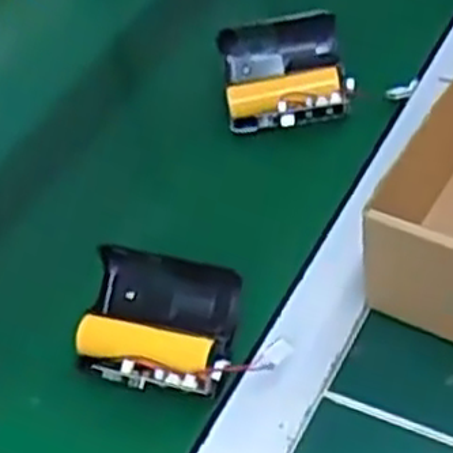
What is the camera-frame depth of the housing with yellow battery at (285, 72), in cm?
57.9
